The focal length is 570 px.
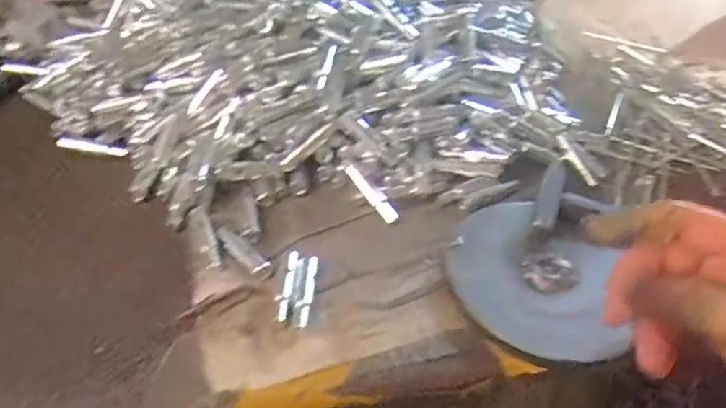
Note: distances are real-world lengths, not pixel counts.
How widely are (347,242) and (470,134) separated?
0.437ft

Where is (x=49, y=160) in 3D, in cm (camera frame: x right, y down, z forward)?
(-22.7, -3.2, 41.8)

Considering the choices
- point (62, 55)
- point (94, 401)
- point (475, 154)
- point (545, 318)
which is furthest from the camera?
point (62, 55)

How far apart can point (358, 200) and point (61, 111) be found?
25.5 cm

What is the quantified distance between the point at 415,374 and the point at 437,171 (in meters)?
0.158

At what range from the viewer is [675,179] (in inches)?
17.87

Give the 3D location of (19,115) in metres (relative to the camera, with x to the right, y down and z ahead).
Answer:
(-0.268, -0.069, 0.451)

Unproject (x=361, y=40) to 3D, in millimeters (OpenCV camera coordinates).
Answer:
(-1, -125, 437)

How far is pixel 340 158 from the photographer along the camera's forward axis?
16.86 inches

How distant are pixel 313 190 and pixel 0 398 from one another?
0.221 meters

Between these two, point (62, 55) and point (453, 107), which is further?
point (62, 55)

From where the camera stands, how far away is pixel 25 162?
41.7 cm

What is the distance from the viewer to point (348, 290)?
35.3cm

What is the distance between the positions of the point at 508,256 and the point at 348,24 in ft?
0.700

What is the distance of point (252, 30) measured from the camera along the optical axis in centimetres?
42.8

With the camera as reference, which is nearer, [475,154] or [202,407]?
[202,407]

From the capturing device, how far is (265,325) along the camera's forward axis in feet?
1.067

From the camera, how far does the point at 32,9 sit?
55.1cm

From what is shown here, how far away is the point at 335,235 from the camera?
38.5cm

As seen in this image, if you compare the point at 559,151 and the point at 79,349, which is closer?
the point at 79,349

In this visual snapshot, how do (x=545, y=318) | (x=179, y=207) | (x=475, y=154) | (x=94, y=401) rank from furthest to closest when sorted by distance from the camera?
(x=475, y=154) → (x=179, y=207) → (x=545, y=318) → (x=94, y=401)

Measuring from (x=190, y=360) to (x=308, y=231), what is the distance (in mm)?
120

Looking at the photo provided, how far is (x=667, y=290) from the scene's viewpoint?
0.288 metres
